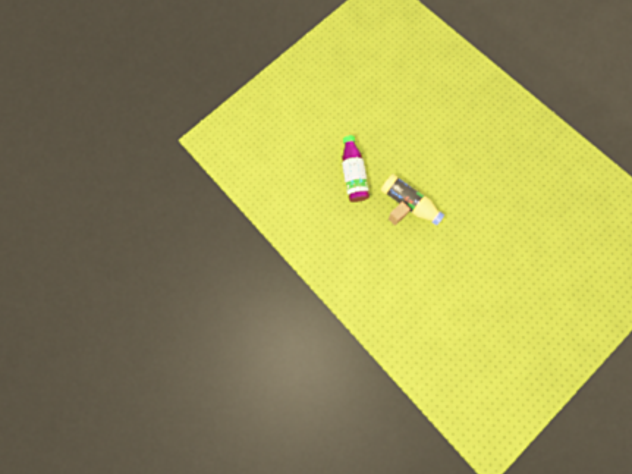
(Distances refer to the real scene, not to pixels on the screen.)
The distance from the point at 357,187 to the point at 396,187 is 93 millimeters.
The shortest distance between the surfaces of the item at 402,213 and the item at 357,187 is 65 millimeters.
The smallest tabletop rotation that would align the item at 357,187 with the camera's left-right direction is 82°.
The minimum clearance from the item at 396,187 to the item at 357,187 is 30 millimeters.
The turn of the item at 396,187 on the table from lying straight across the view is 38°.
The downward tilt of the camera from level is 79°.
